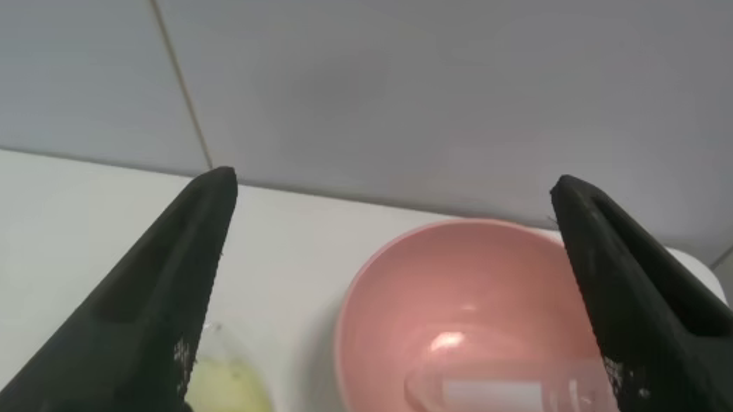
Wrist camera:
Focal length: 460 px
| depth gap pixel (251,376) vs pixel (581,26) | 3.9 cm |
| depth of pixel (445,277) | 27.5 cm |
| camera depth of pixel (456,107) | 28.5 cm |
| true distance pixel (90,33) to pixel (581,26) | 29.6 cm |
